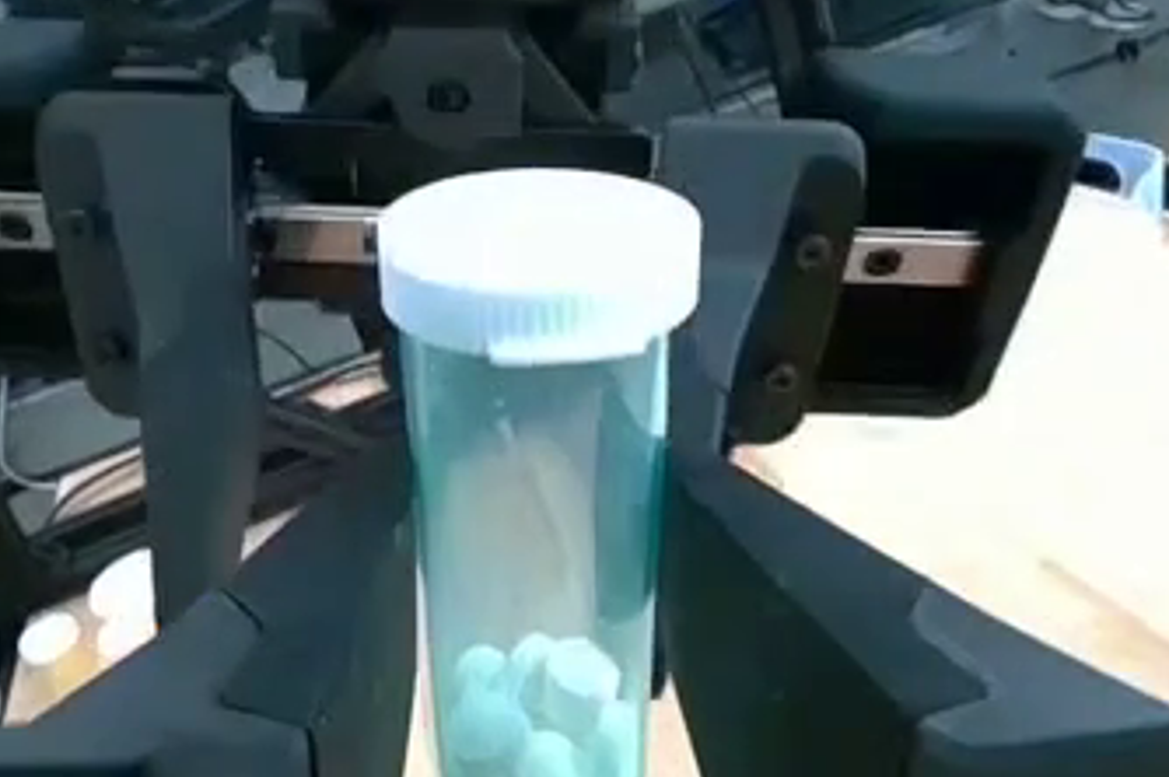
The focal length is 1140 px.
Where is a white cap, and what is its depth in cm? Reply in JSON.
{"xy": [540, 260], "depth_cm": 8.8}
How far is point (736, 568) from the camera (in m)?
0.081
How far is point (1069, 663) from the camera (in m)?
0.064
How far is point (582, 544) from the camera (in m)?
0.095
